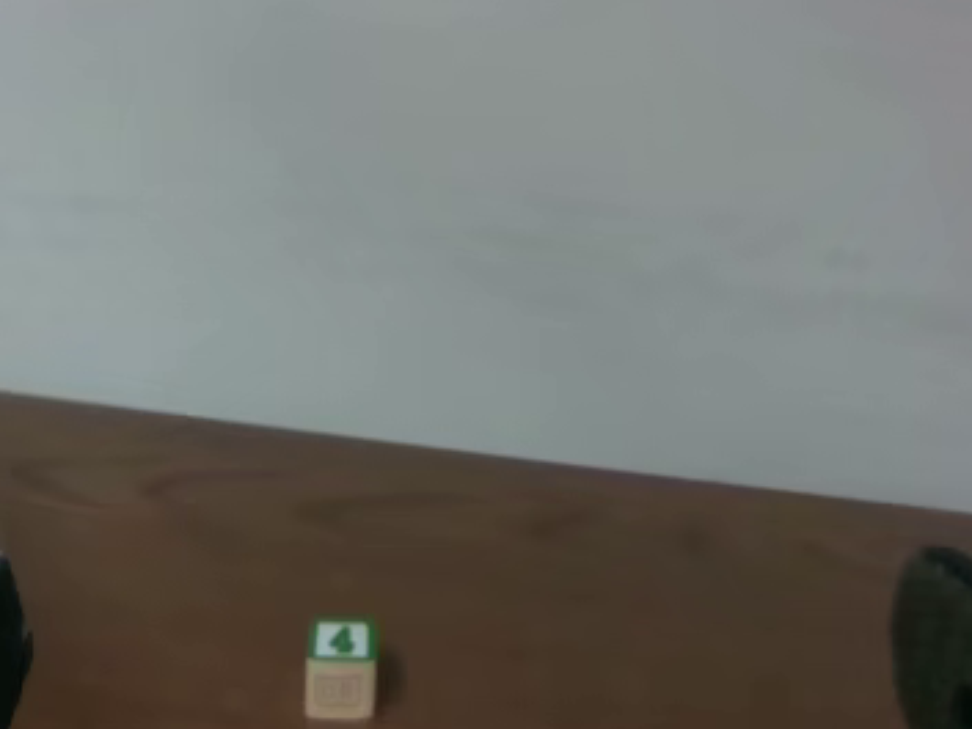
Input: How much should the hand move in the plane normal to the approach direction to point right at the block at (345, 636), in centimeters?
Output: 4.5 to the left, then 23.3 down
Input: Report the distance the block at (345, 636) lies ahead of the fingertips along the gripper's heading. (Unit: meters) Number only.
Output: 0.225
